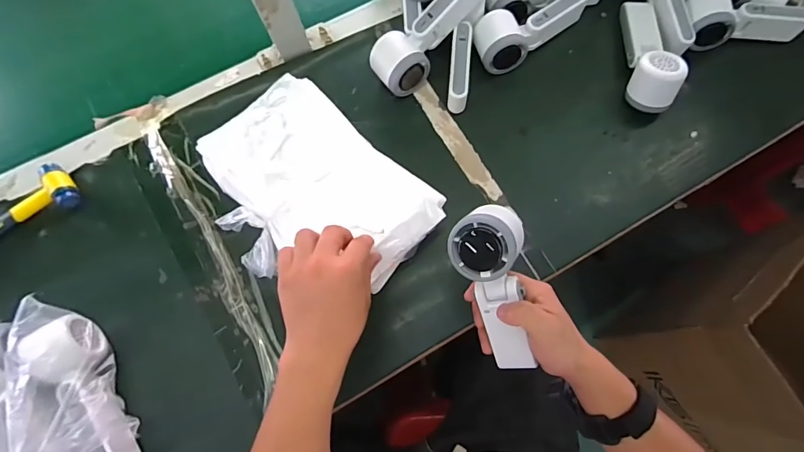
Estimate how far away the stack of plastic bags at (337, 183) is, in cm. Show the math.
Edge pixels: (201, 137), (378, 291)
Physical span ≈ 25.8 cm
Span in the image = √((378 - 201)² + (291 - 137)²) = 235 px
Focal length ≈ 420 px
Depth = focal length · physical span / span in the image = 420 · 25.8 / 235 = 46.1 cm
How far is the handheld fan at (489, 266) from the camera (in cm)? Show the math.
Edge pixels: (484, 204), (501, 368)
Physical span ≈ 15.1 cm
Span in the image = √((501 - 484)² + (368 - 204)²) = 165 px
Depth = focal length · physical span / span in the image = 420 · 15.1 / 165 = 38.4 cm
